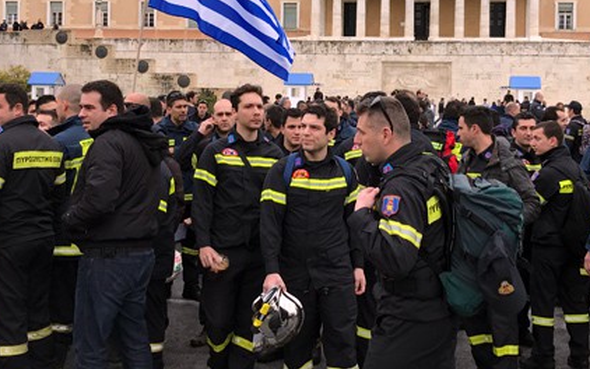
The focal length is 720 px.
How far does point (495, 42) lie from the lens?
34713 mm

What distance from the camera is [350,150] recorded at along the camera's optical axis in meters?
7.05

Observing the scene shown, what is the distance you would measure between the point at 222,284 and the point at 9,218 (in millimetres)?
1537

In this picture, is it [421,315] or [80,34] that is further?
[80,34]

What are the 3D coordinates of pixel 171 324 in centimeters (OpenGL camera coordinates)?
(-126, -143, -742)

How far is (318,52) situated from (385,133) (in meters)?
32.9

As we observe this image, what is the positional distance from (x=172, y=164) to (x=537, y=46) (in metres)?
31.4

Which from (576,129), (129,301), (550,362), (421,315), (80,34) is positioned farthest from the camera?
(80,34)

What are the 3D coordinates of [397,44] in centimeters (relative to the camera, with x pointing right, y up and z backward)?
(504, 689, -3526)

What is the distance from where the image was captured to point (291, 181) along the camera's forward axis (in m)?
4.98

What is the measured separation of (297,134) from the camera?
226 inches

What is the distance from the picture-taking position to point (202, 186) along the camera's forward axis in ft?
17.6

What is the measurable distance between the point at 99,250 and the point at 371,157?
1.94 metres

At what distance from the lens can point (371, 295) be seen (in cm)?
561

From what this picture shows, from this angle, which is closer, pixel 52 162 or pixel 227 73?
pixel 52 162

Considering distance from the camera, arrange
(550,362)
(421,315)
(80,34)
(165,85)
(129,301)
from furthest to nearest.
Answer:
(80,34), (165,85), (550,362), (129,301), (421,315)

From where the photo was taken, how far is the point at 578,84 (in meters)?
33.9

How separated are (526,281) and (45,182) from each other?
434 centimetres

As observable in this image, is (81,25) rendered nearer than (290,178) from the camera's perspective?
No

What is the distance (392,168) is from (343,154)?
3633 millimetres

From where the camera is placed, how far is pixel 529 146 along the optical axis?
731 cm

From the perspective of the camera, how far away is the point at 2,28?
38.1 meters

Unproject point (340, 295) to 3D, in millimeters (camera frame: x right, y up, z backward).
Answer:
(306, -744, -4849)
